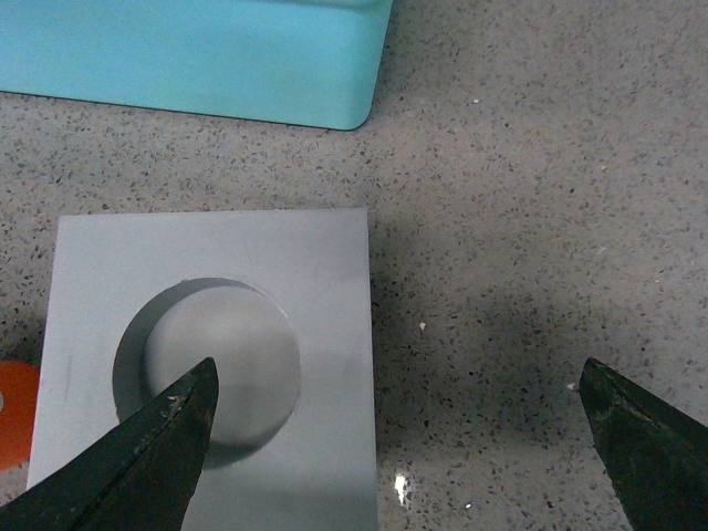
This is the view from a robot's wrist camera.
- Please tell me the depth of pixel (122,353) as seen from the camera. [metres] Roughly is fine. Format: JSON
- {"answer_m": 0.12}
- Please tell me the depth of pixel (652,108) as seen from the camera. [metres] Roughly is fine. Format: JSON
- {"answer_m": 0.22}
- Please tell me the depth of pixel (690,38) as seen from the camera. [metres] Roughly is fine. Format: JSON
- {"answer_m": 0.23}
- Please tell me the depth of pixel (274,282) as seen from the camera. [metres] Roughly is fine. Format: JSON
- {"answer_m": 0.12}
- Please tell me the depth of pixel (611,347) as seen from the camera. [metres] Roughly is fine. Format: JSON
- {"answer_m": 0.20}
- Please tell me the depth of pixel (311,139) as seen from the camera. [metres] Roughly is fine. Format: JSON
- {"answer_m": 0.21}
